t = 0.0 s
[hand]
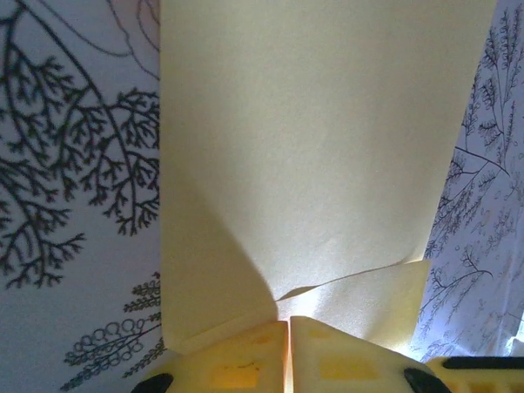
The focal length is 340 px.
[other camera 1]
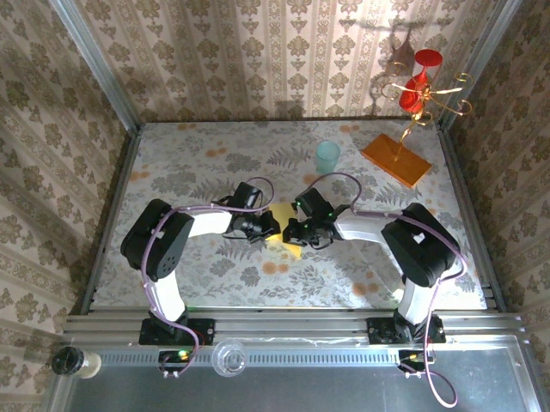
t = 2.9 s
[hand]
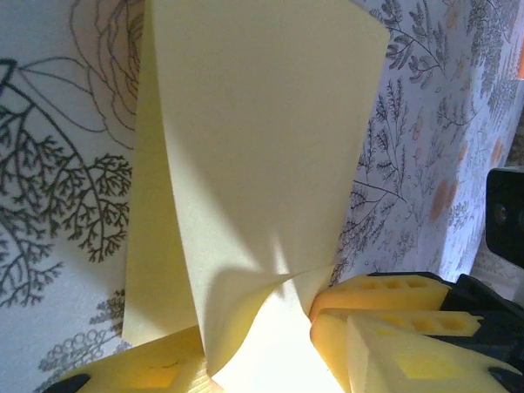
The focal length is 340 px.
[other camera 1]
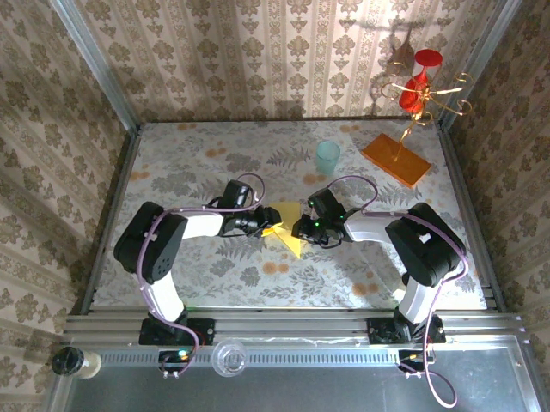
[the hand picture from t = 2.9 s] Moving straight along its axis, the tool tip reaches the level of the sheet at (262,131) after 30 mm.
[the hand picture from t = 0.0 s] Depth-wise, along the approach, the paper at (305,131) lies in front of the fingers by 5 mm.
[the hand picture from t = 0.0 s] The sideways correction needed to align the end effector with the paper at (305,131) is 3 mm to the right.
